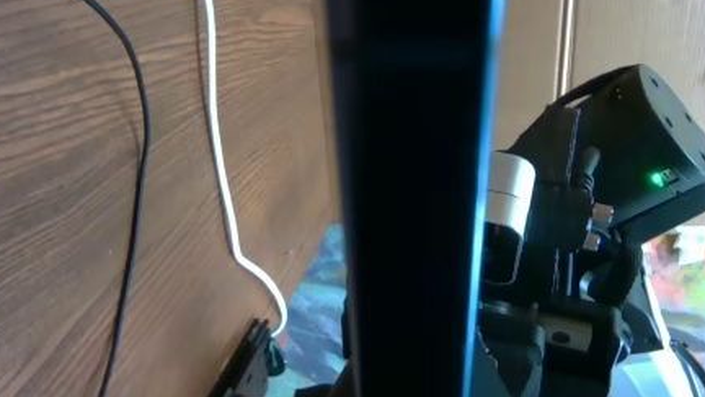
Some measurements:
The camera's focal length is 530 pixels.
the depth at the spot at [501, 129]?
94.2 centimeters.
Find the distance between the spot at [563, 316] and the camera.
19.2 centimeters.
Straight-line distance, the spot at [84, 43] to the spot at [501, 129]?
72.0 centimeters.
